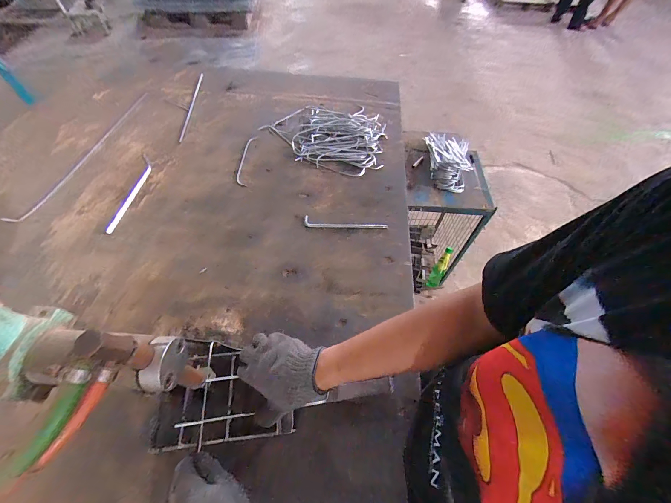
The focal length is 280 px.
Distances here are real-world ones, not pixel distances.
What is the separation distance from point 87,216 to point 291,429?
69.6 centimetres

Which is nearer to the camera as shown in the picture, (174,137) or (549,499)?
(549,499)

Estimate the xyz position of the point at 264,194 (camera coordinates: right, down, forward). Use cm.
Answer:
(-19.1, -15.5, 77.0)

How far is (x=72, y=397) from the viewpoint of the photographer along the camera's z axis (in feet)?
0.81

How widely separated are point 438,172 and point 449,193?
0.09 metres

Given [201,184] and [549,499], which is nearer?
[549,499]

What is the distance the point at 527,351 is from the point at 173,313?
1.974ft

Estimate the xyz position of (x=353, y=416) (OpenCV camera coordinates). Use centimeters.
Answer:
(3.1, 28.4, 49.2)

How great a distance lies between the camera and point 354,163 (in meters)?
0.85

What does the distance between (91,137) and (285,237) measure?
69.7 cm

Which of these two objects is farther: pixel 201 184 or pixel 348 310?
pixel 201 184

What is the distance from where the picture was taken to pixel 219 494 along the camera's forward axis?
1.213 ft

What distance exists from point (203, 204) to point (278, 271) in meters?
0.28

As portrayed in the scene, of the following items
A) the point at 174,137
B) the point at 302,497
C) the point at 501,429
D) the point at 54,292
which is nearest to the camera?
the point at 501,429

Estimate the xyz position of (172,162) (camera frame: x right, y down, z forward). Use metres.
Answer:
(-0.459, -0.249, 0.799)

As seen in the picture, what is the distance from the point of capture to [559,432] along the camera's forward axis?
187 millimetres

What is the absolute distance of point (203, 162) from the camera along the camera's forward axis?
0.84 m

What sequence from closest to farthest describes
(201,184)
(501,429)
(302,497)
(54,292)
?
(501,429)
(302,497)
(54,292)
(201,184)

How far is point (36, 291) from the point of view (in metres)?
0.59

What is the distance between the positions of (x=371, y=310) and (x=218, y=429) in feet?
1.11

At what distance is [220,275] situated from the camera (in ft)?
2.07

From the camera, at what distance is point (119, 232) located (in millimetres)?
675

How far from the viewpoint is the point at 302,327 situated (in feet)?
1.88
